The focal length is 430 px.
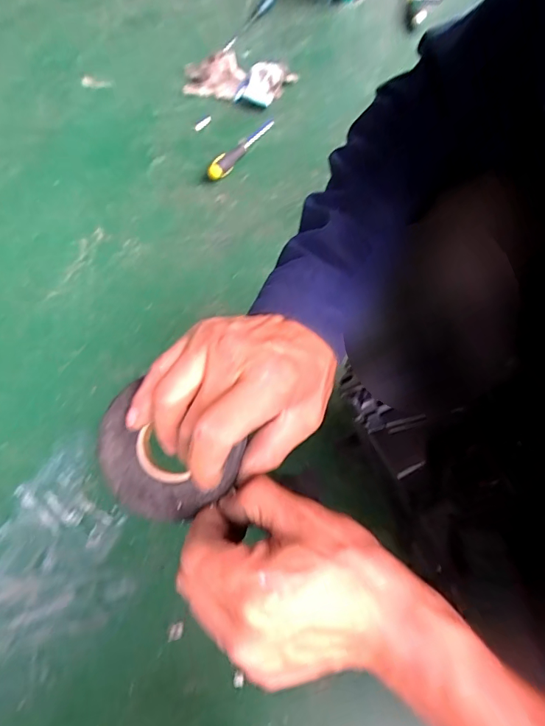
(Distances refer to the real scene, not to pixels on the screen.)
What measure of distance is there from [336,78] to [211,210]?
0.487 metres

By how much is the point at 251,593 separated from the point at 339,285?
0.724 feet

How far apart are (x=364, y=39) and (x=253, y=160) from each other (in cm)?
49.9

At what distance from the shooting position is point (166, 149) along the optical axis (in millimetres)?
864

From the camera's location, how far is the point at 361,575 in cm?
20.9

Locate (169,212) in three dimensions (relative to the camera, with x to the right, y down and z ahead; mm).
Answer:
(-193, -283, 814)

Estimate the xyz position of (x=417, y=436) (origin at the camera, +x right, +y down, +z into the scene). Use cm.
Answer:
(13.3, 6.7, 39.9)

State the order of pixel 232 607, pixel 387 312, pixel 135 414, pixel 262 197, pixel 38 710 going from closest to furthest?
pixel 232 607 < pixel 135 414 < pixel 387 312 < pixel 38 710 < pixel 262 197

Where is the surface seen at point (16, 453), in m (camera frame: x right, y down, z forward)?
(-0.361, 0.127, 0.611)

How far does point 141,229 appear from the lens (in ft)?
2.589

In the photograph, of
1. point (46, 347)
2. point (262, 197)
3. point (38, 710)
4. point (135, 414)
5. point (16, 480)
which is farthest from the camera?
point (262, 197)

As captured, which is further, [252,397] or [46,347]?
[46,347]

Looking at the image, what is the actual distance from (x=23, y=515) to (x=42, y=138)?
729mm

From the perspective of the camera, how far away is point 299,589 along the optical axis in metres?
0.199

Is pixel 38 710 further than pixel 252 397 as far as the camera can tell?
Yes

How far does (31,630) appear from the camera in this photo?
518 mm

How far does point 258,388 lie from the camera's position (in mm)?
222

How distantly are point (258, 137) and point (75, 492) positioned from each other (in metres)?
0.740

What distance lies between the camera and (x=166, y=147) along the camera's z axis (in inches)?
34.10

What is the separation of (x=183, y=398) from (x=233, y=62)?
0.971 m

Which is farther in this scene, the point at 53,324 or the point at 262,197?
the point at 262,197

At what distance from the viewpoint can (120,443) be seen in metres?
0.256

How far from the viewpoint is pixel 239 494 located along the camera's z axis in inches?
9.73
